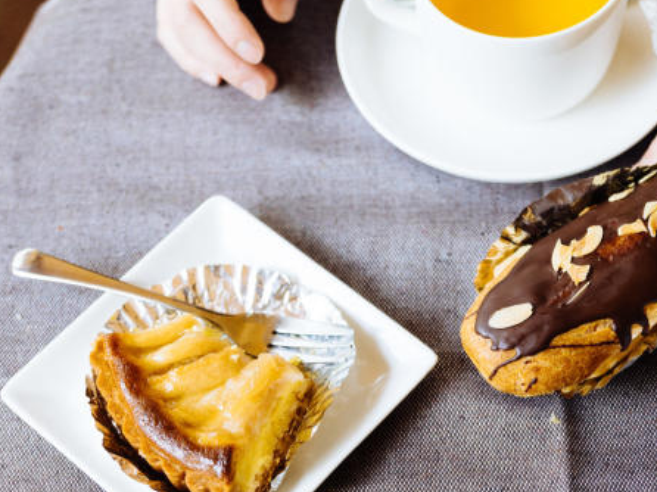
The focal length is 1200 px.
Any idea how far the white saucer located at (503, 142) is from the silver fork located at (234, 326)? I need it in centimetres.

roughly 14.7 cm

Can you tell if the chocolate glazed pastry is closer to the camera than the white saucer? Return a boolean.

true

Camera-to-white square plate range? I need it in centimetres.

Roughly 49.5 cm from the viewpoint.

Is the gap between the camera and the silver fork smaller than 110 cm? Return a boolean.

true

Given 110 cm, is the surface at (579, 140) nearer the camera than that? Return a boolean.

true

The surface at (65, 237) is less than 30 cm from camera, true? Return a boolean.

false

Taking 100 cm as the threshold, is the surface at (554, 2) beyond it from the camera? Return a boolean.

false

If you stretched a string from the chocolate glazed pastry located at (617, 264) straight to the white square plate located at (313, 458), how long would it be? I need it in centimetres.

14.7 cm or so.

